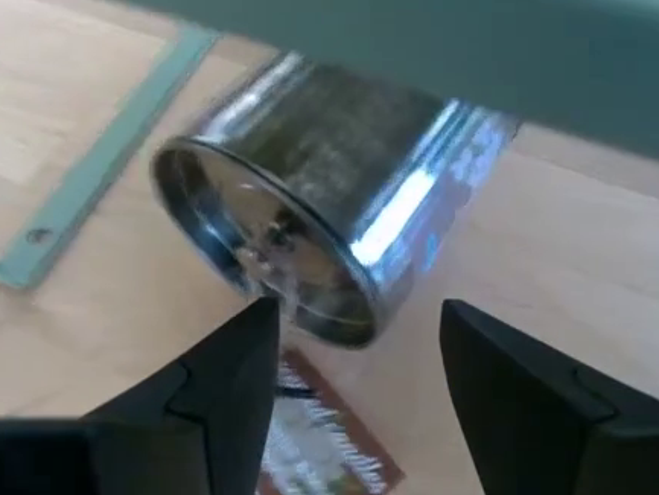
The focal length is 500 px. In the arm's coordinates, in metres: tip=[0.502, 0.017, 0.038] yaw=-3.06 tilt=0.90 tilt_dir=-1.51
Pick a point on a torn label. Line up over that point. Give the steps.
Torn label: pixel (321, 443)
Going straight down, the gripper lands at: (347, 379)
Error right in the image ~ -0.008 m
Error up in the image ~ -0.018 m
Image right, in the arm's axes = (cos(yaw), sin(yaw)) = (cos(-3.06), sin(-3.06)) = (-0.997, -0.082)
Image up, in the arm's axes = (-sin(yaw), cos(yaw)) = (0.082, -0.997)
Move = error right * image right + error up * image up = -0.008 * (-0.997, -0.082) + (-0.018) * (0.082, -0.997) = (0.007, 0.019) m
Target = tip + move = (0.502, 0.017) + (0.007, 0.019) = (0.509, 0.036) m
Distance to move = sqrt(0.007**2 + 0.019**2) = 0.02025 m
Already lined up (within 0.02 m)? 0.02025 >= 0.02, so no
